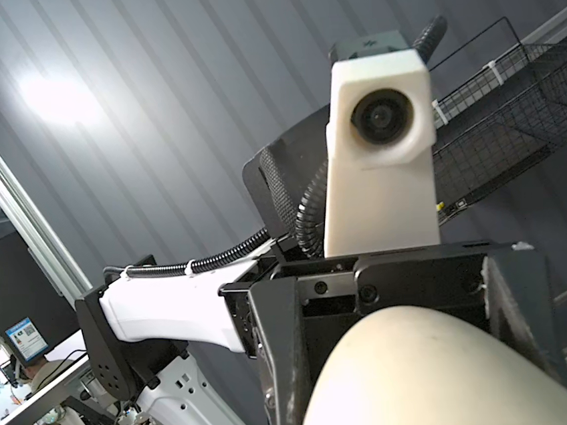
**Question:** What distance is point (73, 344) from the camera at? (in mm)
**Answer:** 879

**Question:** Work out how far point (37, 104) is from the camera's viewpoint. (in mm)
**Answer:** 777

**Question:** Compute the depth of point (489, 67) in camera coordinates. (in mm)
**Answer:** 661

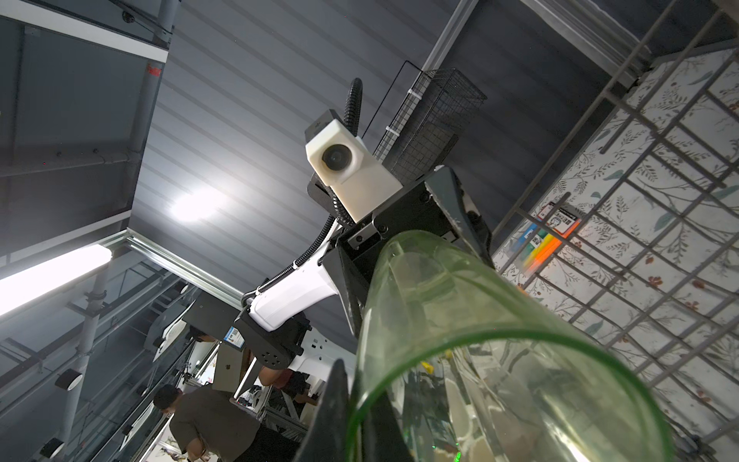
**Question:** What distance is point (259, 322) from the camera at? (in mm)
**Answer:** 430

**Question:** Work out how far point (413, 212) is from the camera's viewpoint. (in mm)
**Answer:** 206

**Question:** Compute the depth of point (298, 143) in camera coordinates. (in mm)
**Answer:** 673

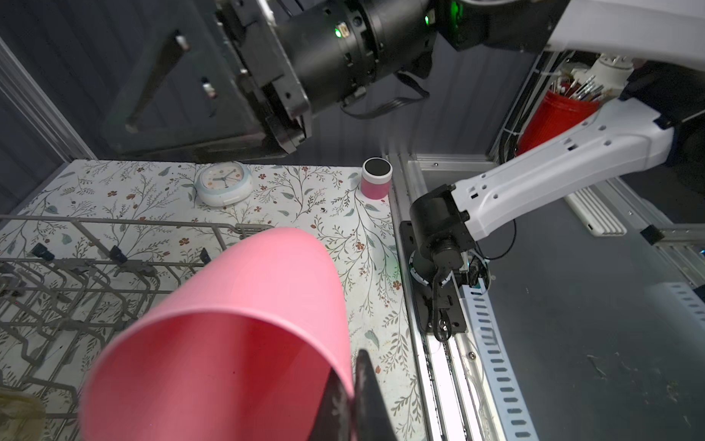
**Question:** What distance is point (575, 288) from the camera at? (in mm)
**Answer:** 437

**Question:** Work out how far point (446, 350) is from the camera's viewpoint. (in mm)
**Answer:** 369

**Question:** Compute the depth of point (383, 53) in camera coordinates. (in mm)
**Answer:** 168

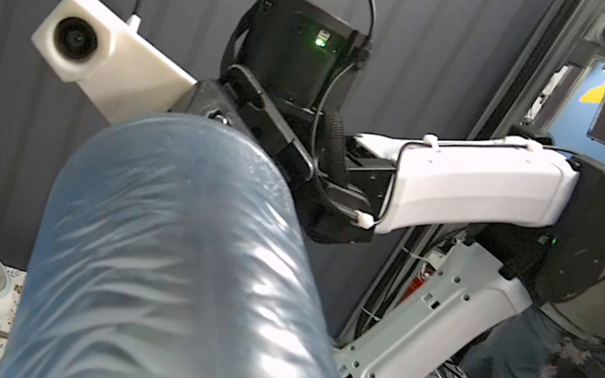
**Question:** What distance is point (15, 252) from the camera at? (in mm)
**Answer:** 684

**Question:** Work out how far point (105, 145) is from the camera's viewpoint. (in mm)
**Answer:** 134

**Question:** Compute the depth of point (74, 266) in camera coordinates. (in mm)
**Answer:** 97

